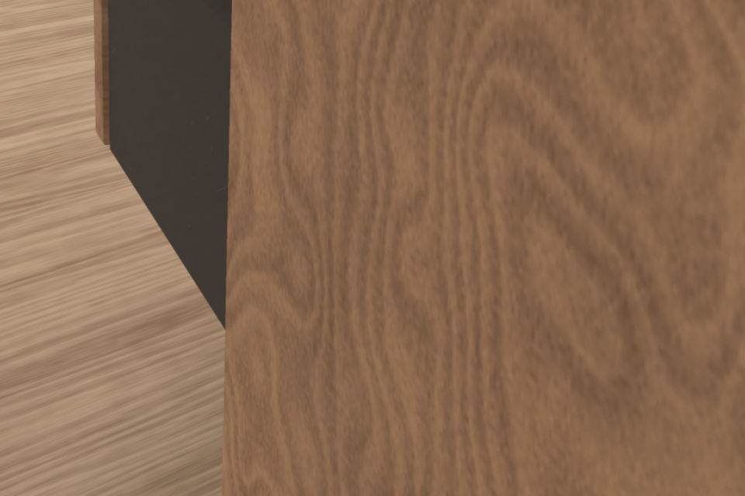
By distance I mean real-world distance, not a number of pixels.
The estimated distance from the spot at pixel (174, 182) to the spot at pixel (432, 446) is 19.9 centimeters.
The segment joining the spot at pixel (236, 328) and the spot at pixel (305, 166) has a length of 6.5 centimeters.
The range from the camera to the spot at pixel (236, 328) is 32.7 centimeters.
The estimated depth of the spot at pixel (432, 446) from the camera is 22.9 centimeters.
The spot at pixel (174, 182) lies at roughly 41.2 centimeters from the camera.
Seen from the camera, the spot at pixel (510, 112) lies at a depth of 19.4 centimeters.
